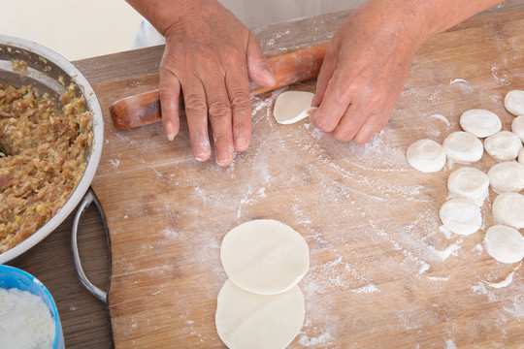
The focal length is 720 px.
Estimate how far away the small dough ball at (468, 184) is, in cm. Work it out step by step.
Endpoints: (448, 178), (488, 191)
Actual size ≈ 4.4 cm
Size in pixels = √((488 − 448)² + (191 − 178)²) = 42 px
Depth = focal length × actual size ÷ size in pixels = 720 × 4.4 ÷ 42 = 75.4 cm
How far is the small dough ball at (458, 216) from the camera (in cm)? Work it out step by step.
Endpoints: (439, 216), (482, 216)
Actual size ≈ 4.3 cm
Size in pixels = 482 − 439 = 43 px
Depth = focal length × actual size ÷ size in pixels = 720 × 4.3 ÷ 43 = 72.0 cm
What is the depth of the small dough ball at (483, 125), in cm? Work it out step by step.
Endpoints: (459, 123), (501, 123)
Actual size ≈ 4.6 cm
Size in pixels = 501 − 459 = 42 px
Depth = focal length × actual size ÷ size in pixels = 720 × 4.6 ÷ 42 = 78.9 cm
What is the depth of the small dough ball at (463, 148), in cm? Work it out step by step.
Endpoints: (442, 146), (483, 146)
Actual size ≈ 4.3 cm
Size in pixels = 483 − 442 = 41 px
Depth = focal length × actual size ÷ size in pixels = 720 × 4.3 ÷ 41 = 75.5 cm
